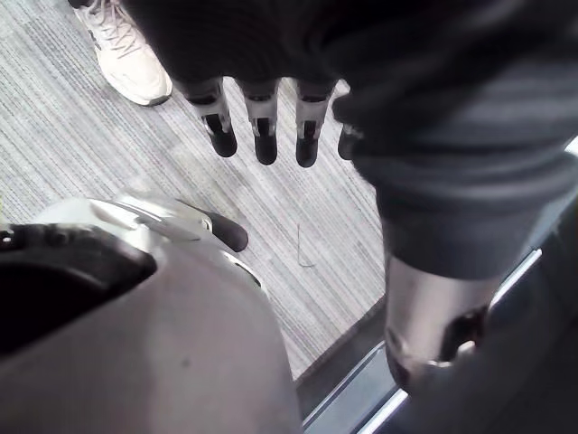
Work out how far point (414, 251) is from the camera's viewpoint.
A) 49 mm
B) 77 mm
B
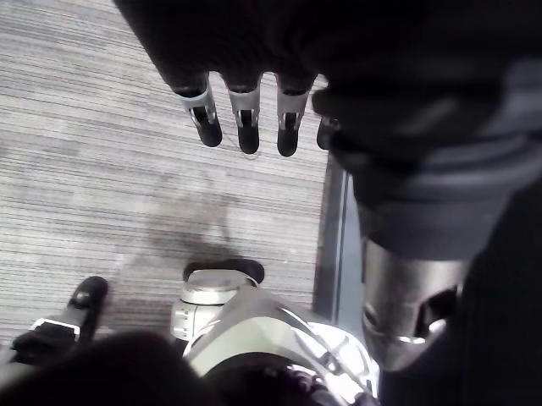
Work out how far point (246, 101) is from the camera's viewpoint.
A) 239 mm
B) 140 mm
B
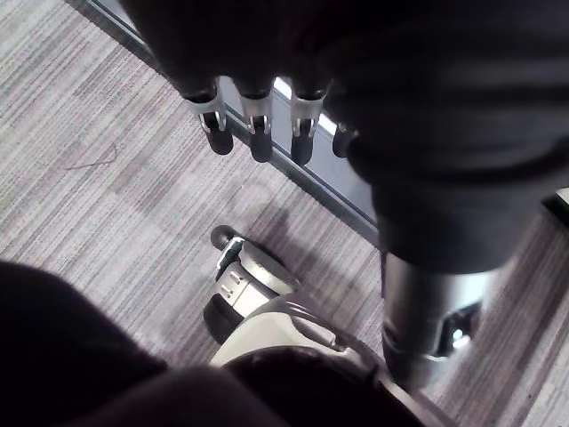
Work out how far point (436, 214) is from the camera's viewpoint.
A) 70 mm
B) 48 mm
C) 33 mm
A
